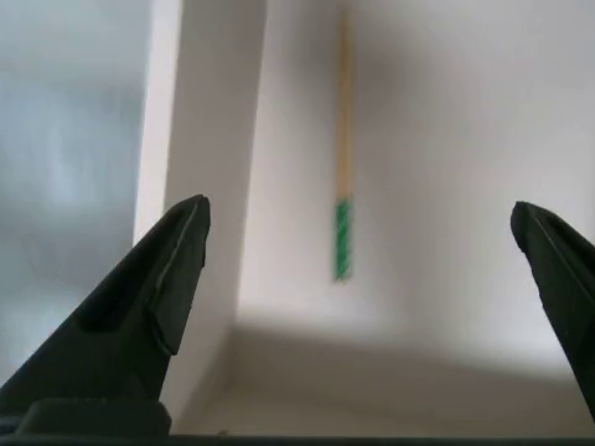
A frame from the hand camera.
What distance is the spot at (352, 160) from the camera at? approximately 390 mm
What's the camera's distance to the spot at (282, 239)? approximately 407 mm
Depth reading at the spot at (451, 165)? approximately 365 mm
Please compute the straight-line distance between the spot at (367, 299) and the spot at (451, 165). approximately 151 mm
How far away from the viewer does the spot at (434, 118) sit? approximately 365 mm
I'm wondering how far the spot at (434, 118) is from the spot at (352, 160). approximately 86 mm
Estimate depth: the spot at (367, 299). approximately 393 mm
